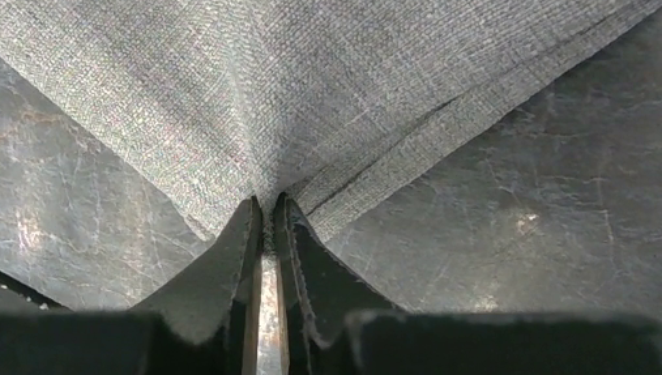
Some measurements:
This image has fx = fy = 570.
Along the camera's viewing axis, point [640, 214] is 5.2 in out.
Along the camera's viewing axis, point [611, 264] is 5.5 in out.
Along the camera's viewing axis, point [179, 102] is 5.9 in out.
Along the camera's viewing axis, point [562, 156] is 5.2 in out.
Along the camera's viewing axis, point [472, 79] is 5.0 in out.
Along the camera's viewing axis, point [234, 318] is 3.0 in out.
